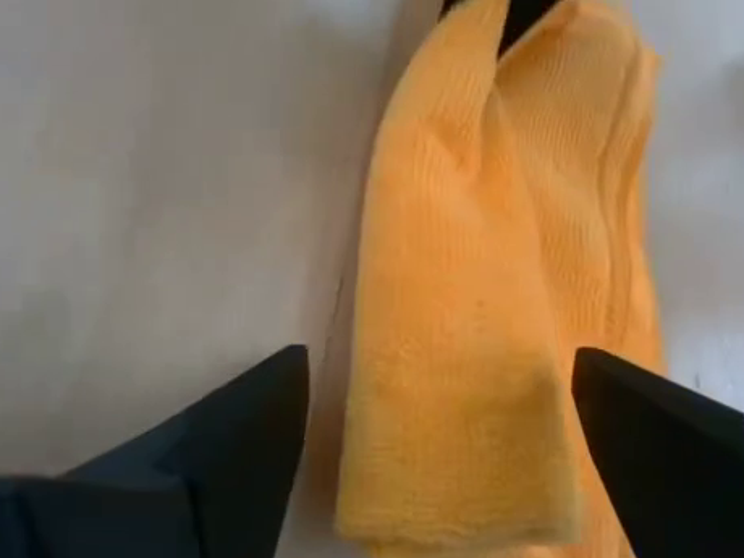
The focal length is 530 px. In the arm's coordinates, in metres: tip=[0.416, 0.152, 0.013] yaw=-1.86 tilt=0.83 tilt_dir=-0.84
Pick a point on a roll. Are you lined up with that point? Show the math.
Roll: at (503, 308)
Going straight down, the gripper lands at: (430, 382)
Error right in the image ≈ 0.018 m
Error up in the image ≈ 0.018 m
Image right, in the arm's axes = (cos(yaw), sin(yaw)) = (cos(-1.86), sin(-1.86)) = (-0.285, -0.958)
Image up, in the arm's axes = (-sin(yaw), cos(yaw)) = (0.958, -0.285)
Move = error right × image right + error up × image up = 0.018 × (-0.285, -0.958) + 0.018 × (0.958, -0.285) = (0.012, -0.022) m
Goal = tip + move = (0.416, 0.152) + (0.012, -0.022) = (0.428, 0.130) m
Distance to move = √(0.012² + (-0.022)²) = 0.025 m
Lined up (within 0.02 m)? 0.025 ≥ 0.02, so no
